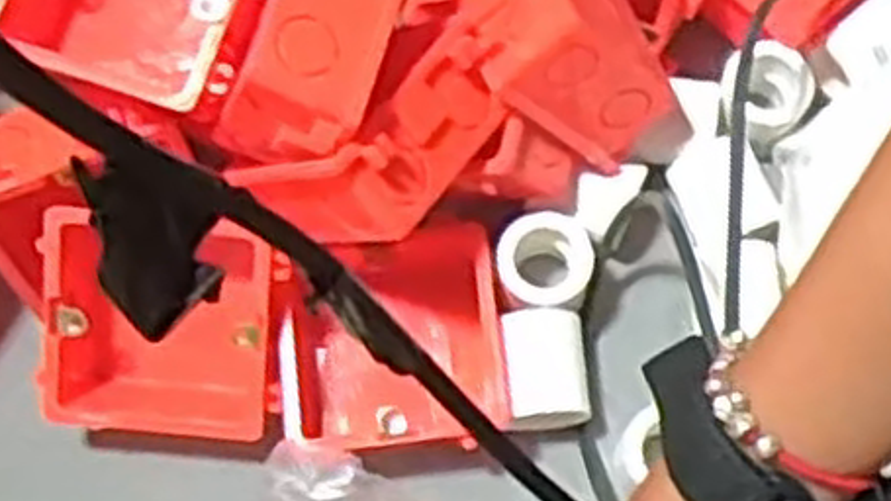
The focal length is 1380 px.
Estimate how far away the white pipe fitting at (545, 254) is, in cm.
53.7
